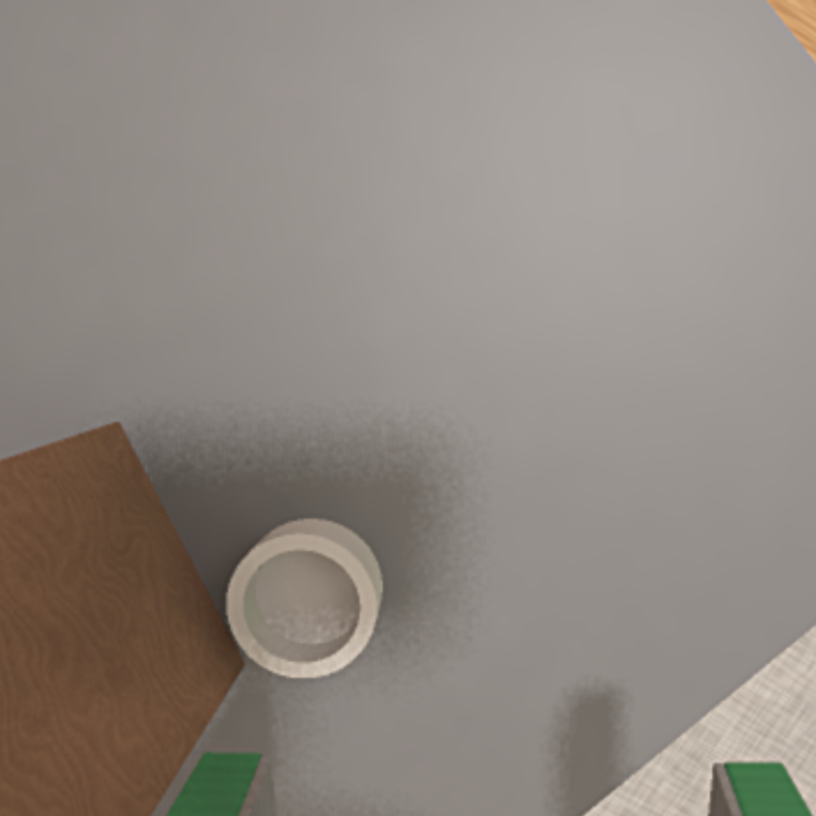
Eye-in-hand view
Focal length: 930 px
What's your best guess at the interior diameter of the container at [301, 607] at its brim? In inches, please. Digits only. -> 1.0
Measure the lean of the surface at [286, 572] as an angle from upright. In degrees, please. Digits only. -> 90
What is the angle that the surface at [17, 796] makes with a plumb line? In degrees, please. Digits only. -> 0
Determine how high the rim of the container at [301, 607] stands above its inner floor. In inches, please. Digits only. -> 0.4
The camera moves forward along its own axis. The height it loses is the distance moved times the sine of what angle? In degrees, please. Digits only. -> 82
